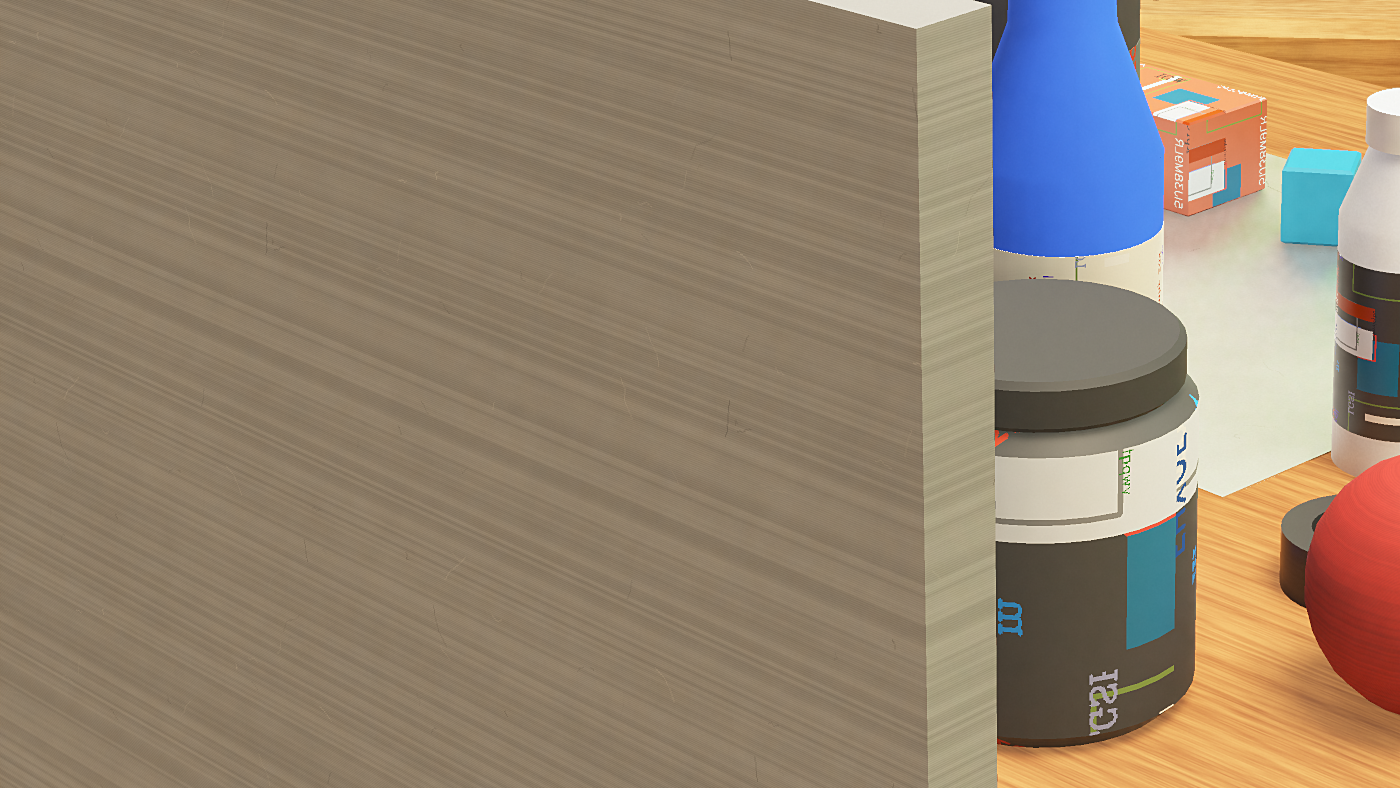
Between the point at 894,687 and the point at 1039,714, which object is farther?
the point at 1039,714

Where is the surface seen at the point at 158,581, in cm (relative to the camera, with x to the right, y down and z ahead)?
(-14.0, 4.8, 92.7)

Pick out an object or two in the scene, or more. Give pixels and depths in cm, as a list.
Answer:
- block [1315,194]: 136.0 cm

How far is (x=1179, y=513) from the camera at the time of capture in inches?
39.21

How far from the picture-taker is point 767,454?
725 millimetres

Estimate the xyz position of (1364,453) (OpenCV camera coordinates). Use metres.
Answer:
(0.216, 0.019, 1.164)

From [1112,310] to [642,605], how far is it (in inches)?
11.07

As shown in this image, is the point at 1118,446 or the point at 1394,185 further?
the point at 1394,185

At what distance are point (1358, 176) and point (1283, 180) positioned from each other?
0.714 ft

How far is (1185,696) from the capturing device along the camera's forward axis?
1035mm

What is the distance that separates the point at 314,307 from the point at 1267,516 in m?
0.42

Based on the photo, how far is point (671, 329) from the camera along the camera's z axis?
2.417 feet

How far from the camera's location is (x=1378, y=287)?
1.14m

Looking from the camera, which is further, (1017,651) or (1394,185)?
(1394,185)

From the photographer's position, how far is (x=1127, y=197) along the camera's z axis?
3.417 feet

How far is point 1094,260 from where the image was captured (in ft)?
3.43

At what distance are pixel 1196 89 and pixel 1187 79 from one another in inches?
0.53

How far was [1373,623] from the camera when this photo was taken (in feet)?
3.22
